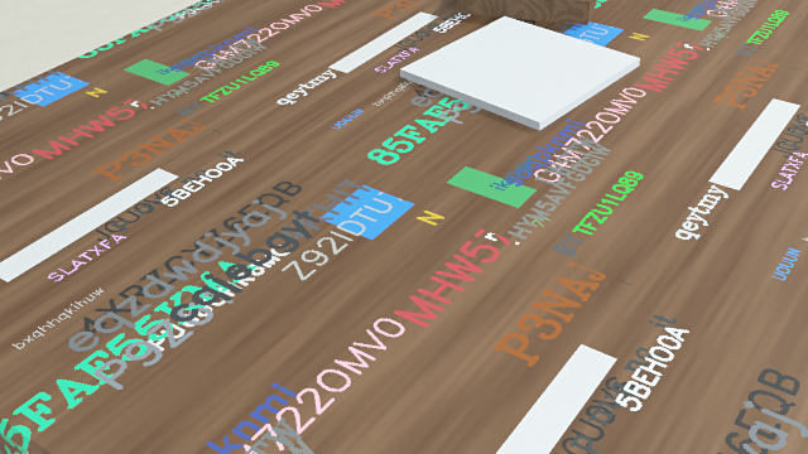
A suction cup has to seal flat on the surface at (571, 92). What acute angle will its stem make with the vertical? 1 degree
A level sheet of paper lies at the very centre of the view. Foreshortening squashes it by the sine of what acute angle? 36 degrees
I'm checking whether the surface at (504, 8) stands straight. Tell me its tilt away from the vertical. 0 degrees
